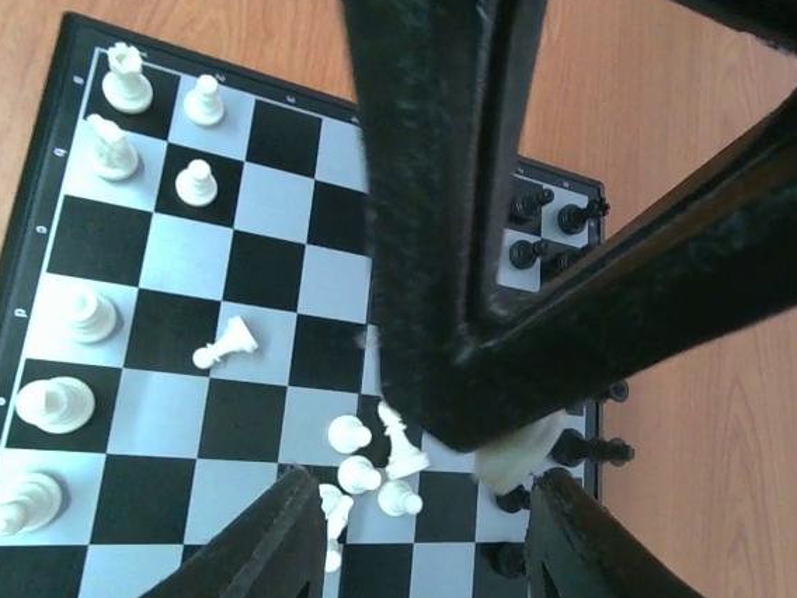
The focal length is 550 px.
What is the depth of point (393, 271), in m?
0.063
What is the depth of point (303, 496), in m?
0.081
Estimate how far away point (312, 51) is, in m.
0.281
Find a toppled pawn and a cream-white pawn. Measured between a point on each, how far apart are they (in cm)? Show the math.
Toppled pawn: at (237, 340), depth ≈ 21.5 cm
Cream-white pawn: at (399, 500), depth ≈ 22.9 cm
Offset in the image plane ≈ 9.2 cm
Depth offset = 22.9 - 21.5 = 1.4 cm
Total distance = √(offset in the image plane² + depth offset²) = √(9.2² + 1.4²) = 9.3 cm
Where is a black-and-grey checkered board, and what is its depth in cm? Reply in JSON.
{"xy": [181, 445], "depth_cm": 21.1}
